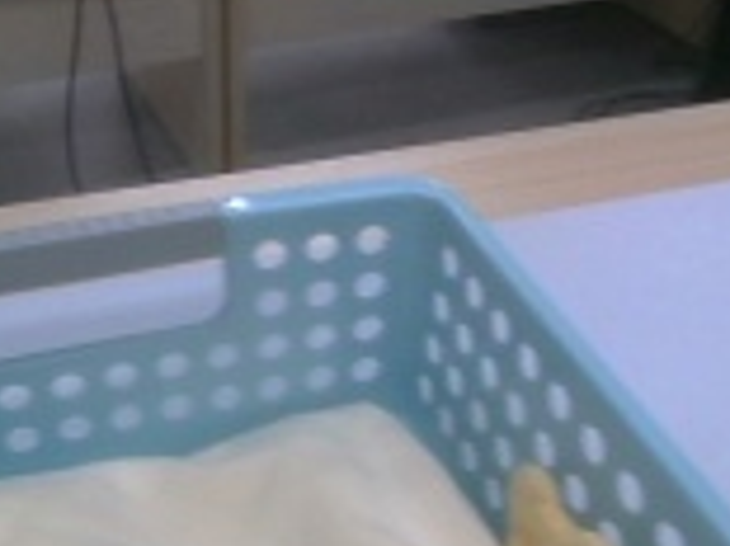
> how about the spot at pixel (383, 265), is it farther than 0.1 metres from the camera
Yes.
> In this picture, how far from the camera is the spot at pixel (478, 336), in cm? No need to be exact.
Approx. 28 centimetres.
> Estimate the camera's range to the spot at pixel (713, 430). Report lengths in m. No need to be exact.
Approx. 0.34 metres.
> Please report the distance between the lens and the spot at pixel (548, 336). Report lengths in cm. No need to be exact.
Approx. 24 centimetres.
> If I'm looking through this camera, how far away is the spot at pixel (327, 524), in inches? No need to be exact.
Approx. 10 inches.
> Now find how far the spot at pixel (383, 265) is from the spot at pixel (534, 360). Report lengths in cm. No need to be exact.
Approx. 6 centimetres.
